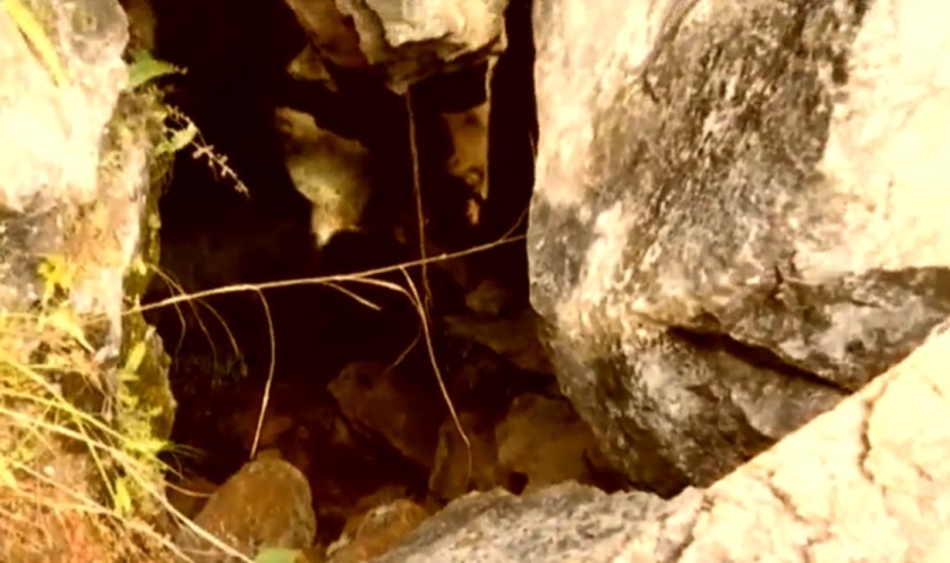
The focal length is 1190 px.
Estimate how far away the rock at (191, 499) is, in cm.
272.5
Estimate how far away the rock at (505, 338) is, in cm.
291.0
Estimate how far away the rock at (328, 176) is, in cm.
283.0
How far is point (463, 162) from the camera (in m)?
2.789
